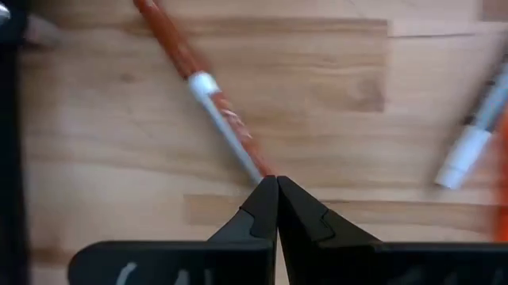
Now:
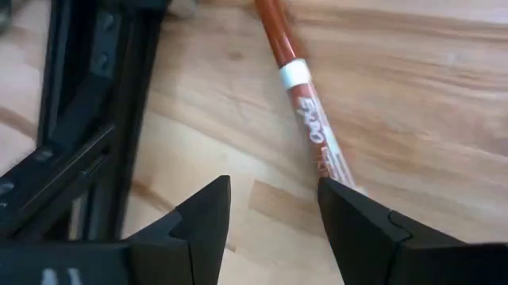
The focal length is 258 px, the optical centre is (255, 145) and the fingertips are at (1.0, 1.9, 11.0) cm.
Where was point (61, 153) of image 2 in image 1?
out of view
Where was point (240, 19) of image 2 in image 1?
[120, 40]
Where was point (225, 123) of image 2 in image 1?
[133, 148]
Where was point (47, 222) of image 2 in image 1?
out of view
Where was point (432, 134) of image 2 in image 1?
[317, 109]
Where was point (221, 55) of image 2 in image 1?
[108, 80]
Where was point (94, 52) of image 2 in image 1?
out of view
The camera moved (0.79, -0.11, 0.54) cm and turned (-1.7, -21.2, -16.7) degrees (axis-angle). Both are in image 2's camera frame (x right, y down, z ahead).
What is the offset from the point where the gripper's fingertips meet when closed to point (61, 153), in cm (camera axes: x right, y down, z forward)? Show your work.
Same point in image 1: out of view, so can't triangulate
Depth ≈ 12.8 cm
Right of the camera ≈ -9.8 cm
Down from the camera ≈ 0.4 cm
From the fingertips = (right, down, depth) - fingertips = (-9.8, 0.4, 12.8) - (1.0, 1.9, 11.0) = (-10.8, -1.5, 1.8) cm
Would the fingertips close on that exact spot? no
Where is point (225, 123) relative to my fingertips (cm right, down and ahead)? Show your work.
Same point in image 1: (133, 148)
Lens distortion: small
With the camera's turn undone = (133, 148) rotated by (1.7, 21.2, 16.7) degrees = (240, 122)
Disparity in x = 240 - 225 = 15 px
Pixels from centre = 240 - 255 = -15 px
Depth = (focal length × move right - pixels from centre × move ahead) / disparity = (258 × 0.79 - (-15) × 0.54) / 15 = (203.82 - (-8.1)) / 15 = 211.92 / 15 = 14.1 cm
Right of the camera = (x - centre x) × depth / focal length = (225 - 255) × 14.1 / 258 = -1.6 cm
Down from the camera = (y - centre y) × depth / focal length = (123 - 145) × 14.1 / 258 = -1.2 cm
From the fingertips = (right, down, depth) - fingertips = (-1.6, -1.2, 14.1) - (1.0, 1.9, 11.0) = (-2.6, -3.1, 3.1) cm
Would the fingertips close on that exact spot? no
